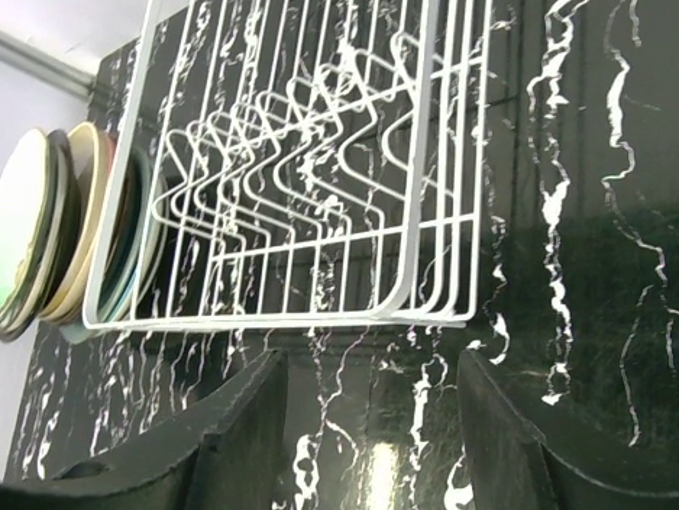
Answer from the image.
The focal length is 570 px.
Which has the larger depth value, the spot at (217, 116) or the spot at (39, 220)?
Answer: The spot at (217, 116)
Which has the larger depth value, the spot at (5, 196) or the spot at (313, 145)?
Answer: The spot at (5, 196)
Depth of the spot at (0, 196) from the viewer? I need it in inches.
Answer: 26.6 in
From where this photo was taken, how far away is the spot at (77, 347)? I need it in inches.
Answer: 27.5 in
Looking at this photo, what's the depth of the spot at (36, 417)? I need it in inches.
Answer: 28.4 in
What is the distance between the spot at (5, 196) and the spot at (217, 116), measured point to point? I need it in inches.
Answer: 10.4 in
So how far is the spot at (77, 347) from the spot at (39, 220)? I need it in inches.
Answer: 9.3 in
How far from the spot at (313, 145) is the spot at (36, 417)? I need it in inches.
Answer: 20.3 in
